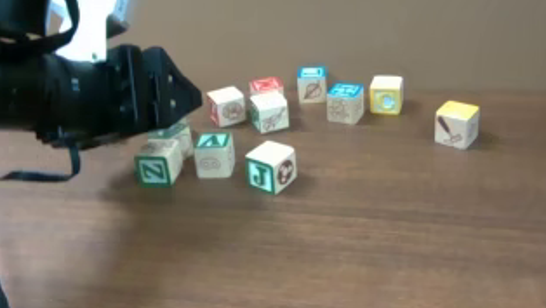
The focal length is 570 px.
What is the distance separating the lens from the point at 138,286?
0.388 metres

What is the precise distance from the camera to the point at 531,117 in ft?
1.775

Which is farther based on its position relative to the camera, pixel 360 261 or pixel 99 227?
pixel 99 227

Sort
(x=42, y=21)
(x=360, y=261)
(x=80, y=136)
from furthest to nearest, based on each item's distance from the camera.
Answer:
(x=80, y=136) > (x=360, y=261) > (x=42, y=21)

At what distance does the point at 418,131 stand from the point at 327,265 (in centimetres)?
20.6

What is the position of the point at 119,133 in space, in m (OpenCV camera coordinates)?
(-0.119, -0.017, 0.438)

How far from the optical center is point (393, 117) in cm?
56.8

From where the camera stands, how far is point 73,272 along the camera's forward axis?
407 mm

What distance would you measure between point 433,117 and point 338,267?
23.7 cm

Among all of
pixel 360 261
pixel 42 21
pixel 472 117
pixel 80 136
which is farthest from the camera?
pixel 472 117

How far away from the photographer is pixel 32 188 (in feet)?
1.675

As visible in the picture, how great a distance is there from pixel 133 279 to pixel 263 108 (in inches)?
8.59

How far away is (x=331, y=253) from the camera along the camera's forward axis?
397 mm

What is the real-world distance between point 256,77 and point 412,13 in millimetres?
192

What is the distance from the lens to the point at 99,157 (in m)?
0.550

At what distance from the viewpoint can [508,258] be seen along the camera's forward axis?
0.377 m

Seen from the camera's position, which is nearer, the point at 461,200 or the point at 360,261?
the point at 360,261

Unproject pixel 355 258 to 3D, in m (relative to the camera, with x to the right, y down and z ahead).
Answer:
(0.057, 0.071, 0.391)

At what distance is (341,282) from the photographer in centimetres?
37.3

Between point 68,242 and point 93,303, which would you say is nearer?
point 93,303

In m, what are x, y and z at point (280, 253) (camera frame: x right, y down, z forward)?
(0.006, 0.069, 0.402)

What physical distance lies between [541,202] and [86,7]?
380 millimetres

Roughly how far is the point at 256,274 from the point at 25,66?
0.665 feet
